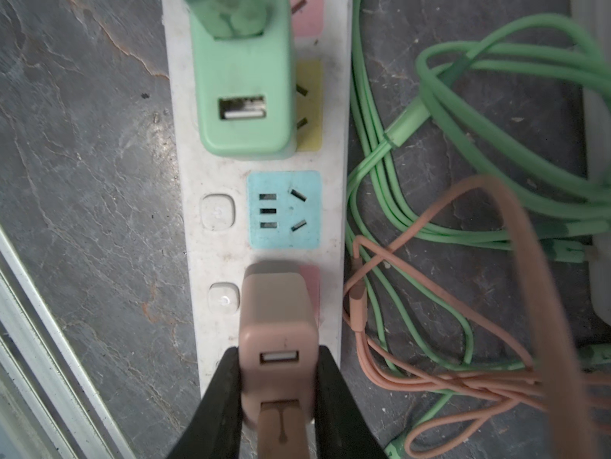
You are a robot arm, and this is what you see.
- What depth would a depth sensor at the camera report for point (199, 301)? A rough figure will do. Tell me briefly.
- Looks like 128 mm.
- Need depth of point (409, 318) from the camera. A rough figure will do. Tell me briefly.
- Estimated at 169 mm.
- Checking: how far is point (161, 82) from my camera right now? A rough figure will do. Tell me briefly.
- Looks like 129 mm.
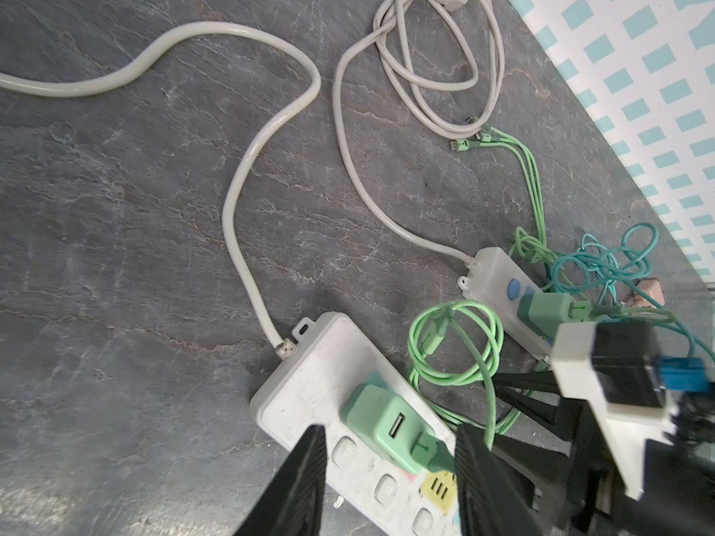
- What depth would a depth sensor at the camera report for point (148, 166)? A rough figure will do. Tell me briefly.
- Looks like 203 mm.
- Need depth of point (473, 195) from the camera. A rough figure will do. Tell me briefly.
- Estimated at 327 mm.
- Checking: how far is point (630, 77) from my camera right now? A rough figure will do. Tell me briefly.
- Looks like 433 mm.
